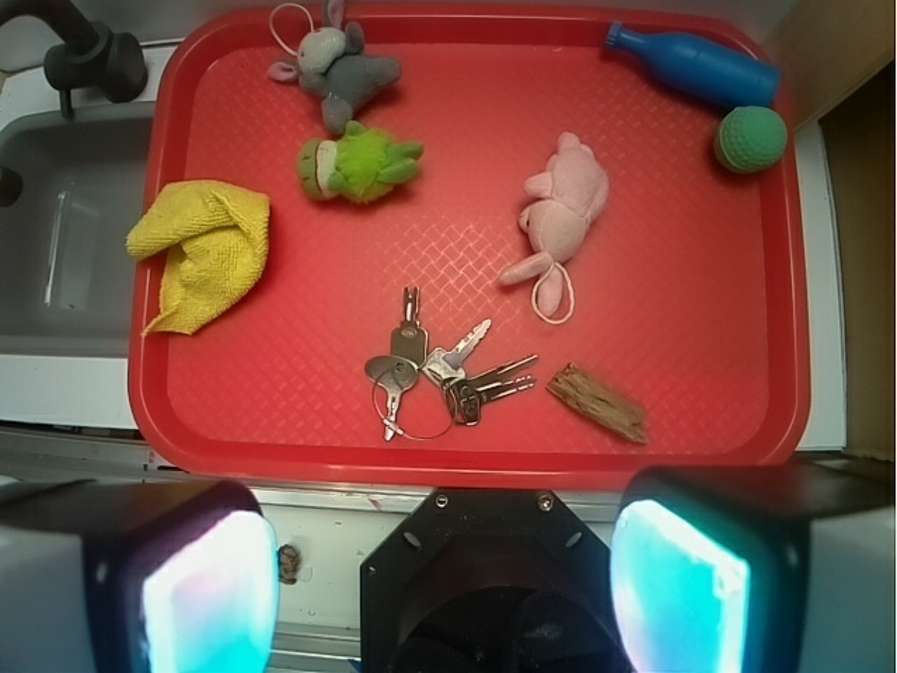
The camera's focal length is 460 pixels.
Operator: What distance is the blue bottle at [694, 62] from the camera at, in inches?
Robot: 10.8 in
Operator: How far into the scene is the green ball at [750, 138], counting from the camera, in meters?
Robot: 0.263 m
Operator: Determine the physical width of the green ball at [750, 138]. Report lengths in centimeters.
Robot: 4.1 cm
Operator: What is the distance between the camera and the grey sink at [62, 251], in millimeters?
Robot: 315 mm
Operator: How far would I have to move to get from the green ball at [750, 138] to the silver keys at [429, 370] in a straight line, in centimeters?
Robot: 24.1 cm
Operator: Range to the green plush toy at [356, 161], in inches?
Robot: 10.7 in
